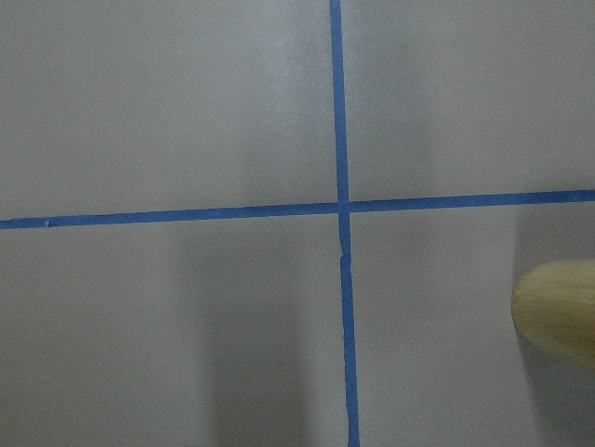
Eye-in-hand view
Quick one: depth of the point at (373, 26)? Answer: It's about 40.5 centimeters away.
Estimate the distance between the camera and the point at (61, 19). Answer: I'd say 43.7 centimeters.
What distance separates the point at (179, 173) from the camera? Answer: Approximately 41.2 centimeters.
Please give distance of the point at (433, 305) from the point at (373, 26). Answer: Straight line: 26.4 centimeters.
